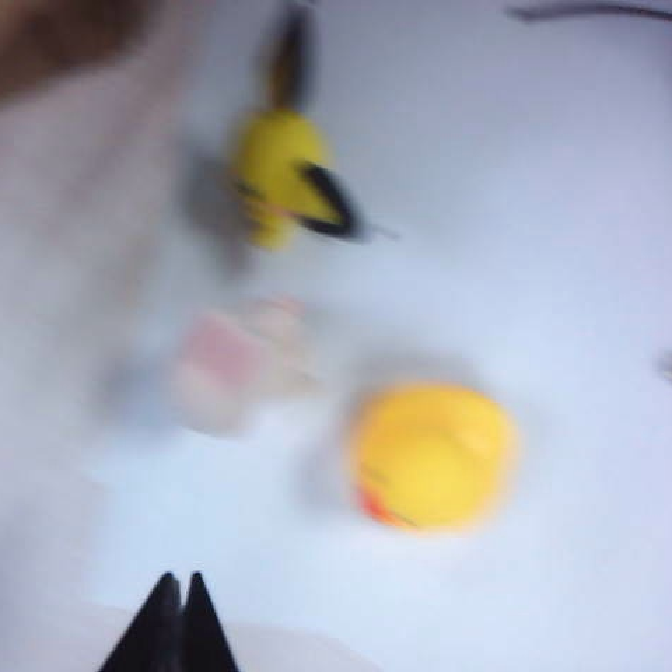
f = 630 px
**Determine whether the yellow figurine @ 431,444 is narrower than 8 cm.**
yes

